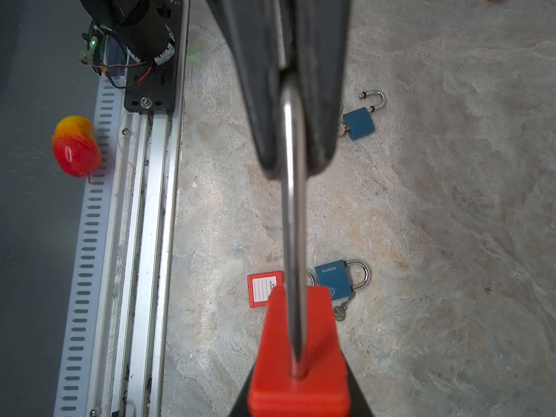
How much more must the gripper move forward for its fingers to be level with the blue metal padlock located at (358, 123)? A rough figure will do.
12 inches
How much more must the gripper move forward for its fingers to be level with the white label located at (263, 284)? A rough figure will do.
7 inches
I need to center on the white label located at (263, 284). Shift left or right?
Left
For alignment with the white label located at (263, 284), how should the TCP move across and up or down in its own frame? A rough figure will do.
1 inch to the left and 4 inches down
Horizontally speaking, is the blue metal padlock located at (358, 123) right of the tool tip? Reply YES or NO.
YES
